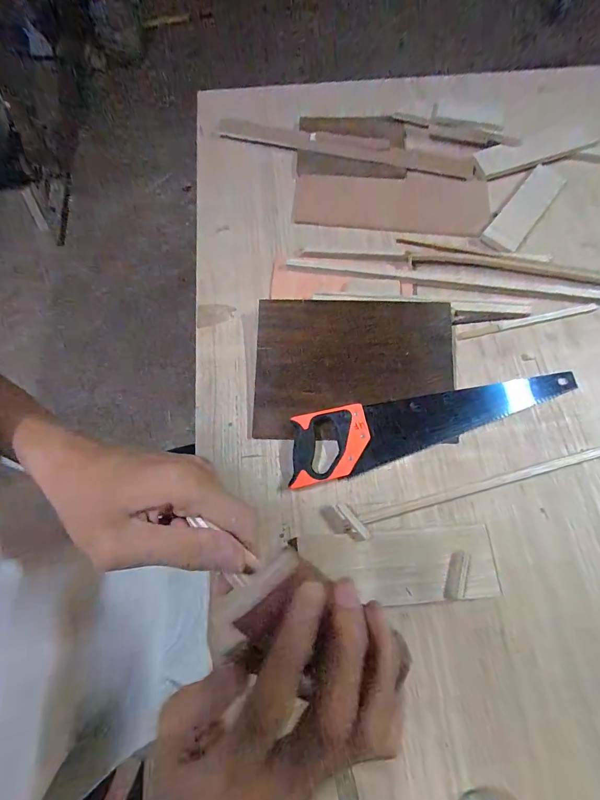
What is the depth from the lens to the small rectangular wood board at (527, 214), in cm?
78.1
